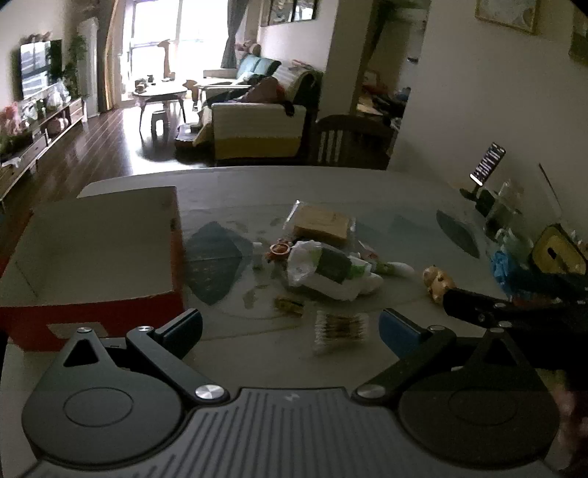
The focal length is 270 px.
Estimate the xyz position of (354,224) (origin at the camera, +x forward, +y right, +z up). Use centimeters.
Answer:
(52.1, 12.0, 4.0)

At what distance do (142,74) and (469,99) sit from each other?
4.757 meters

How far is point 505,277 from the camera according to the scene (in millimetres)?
466

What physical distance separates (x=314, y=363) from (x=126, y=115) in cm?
448.5

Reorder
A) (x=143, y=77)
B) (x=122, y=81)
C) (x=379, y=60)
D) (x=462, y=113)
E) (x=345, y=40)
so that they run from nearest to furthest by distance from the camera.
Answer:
(x=462, y=113), (x=345, y=40), (x=143, y=77), (x=122, y=81), (x=379, y=60)

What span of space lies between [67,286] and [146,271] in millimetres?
136

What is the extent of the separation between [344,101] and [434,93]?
1235 mm

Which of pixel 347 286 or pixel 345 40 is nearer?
pixel 347 286

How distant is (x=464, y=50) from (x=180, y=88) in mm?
3119

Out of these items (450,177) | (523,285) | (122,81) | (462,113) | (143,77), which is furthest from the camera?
(122,81)

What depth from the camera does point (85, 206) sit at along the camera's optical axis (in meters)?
0.370

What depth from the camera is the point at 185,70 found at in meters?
3.718

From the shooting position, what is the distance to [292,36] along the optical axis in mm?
2294

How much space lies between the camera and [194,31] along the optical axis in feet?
10.821

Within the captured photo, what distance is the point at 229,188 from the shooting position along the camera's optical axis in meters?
0.560

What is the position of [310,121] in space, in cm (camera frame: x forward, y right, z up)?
(208.6, 15.5, 101.2)

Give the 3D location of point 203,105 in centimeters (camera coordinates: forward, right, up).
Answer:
(233.6, -85.8, 136.0)

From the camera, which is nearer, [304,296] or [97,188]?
[304,296]

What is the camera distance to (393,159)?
133.3 cm

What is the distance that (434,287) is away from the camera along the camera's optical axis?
0.410 meters

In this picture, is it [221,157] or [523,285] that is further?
[221,157]

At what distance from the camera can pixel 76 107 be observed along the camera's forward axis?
256.9 cm

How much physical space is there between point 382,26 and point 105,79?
479.0 cm
